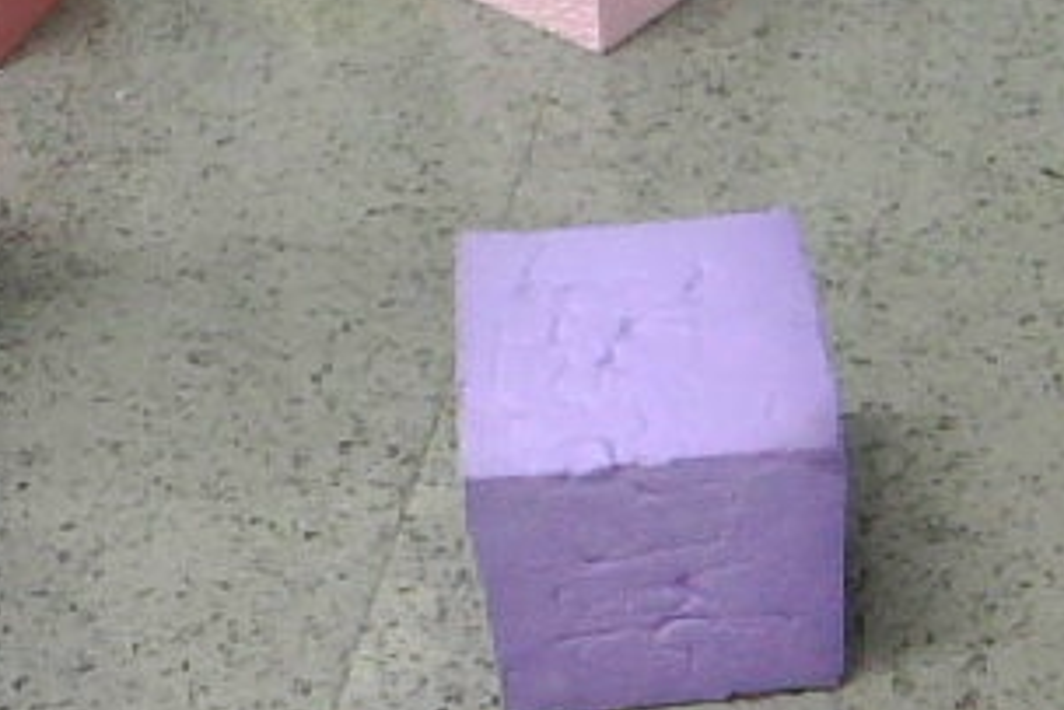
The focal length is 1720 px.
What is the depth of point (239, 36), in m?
0.455
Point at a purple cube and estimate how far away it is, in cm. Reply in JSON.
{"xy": [652, 428], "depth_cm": 25.8}
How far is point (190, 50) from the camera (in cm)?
45.1
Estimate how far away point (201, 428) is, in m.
0.352
